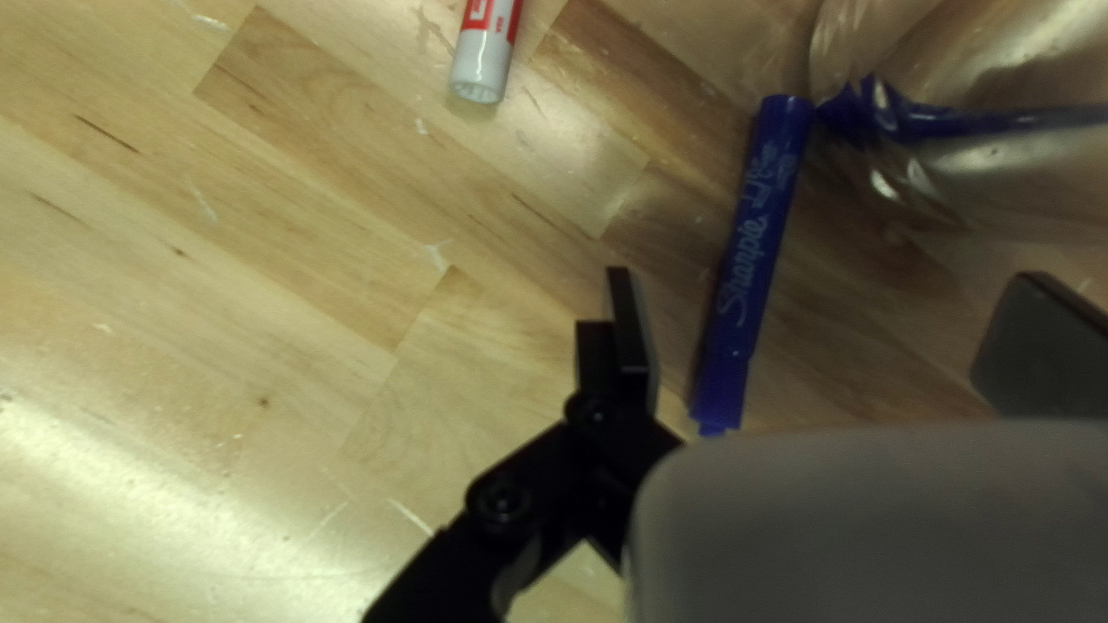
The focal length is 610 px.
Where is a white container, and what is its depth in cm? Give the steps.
Pixel: (467, 72)
Edges: (457, 42), (511, 53)
Span in pixels = sqrt((511 - 457)**2 + (53 - 42)**2) = 55 px
Physical span ~ 1.7 cm
Distance = focal length * physical span / span in pixels = 610 * 1.7 / 55 = 18.9 cm
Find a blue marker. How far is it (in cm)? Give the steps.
Pixel: (782, 122)
Edges: (723, 260), (772, 271)
Span in pixels = sqrt((772 - 723)**2 + (271 - 260)**2) = 50 px
Physical span ~ 1.7 cm
Distance = focal length * physical span / span in pixels = 610 * 1.7 / 50 = 20.7 cm
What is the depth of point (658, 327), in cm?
22.1
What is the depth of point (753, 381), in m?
0.23
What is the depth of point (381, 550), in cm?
20.3
